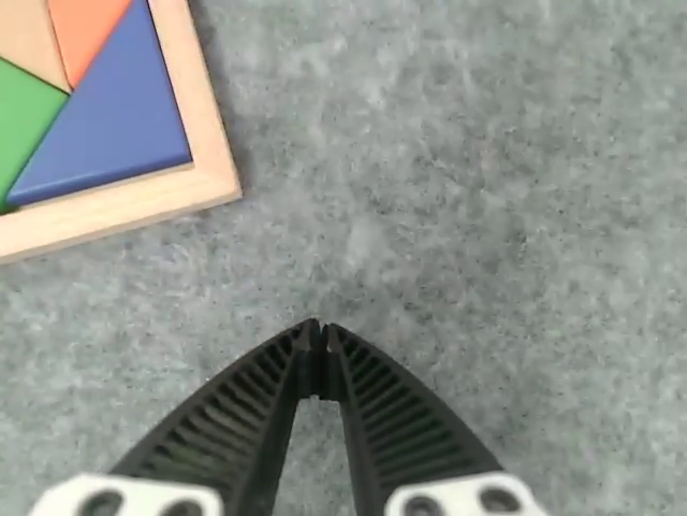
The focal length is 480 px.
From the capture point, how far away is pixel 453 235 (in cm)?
14.5

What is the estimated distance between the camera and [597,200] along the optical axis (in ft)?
0.495

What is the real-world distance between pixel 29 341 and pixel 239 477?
0.087 m

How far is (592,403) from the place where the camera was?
144 mm

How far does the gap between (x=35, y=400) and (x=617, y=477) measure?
16.5cm

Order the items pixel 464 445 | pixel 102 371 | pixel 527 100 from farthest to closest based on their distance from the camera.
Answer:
pixel 527 100, pixel 102 371, pixel 464 445

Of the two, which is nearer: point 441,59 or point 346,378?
point 346,378

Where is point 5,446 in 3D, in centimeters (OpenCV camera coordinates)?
(-9.2, 5.0, 12.8)

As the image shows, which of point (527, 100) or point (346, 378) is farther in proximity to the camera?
point (527, 100)

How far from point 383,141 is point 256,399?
8.5cm

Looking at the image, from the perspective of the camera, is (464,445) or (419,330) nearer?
(464,445)

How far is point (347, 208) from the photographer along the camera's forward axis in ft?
0.469

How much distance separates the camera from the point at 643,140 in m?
0.155

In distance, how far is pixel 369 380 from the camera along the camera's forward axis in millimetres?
105

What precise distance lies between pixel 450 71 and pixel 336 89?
36 millimetres

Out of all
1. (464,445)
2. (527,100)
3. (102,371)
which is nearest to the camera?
(464,445)

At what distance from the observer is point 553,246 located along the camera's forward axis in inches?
5.83

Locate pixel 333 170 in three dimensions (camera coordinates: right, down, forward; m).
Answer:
(-0.006, -0.026, 0.144)

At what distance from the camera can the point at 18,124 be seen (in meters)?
0.129

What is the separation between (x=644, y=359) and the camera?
14.7 cm

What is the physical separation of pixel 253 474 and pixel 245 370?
2.8 centimetres

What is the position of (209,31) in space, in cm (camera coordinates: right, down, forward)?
(-4.3, -6.8, 14.5)

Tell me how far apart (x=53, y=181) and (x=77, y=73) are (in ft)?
0.100
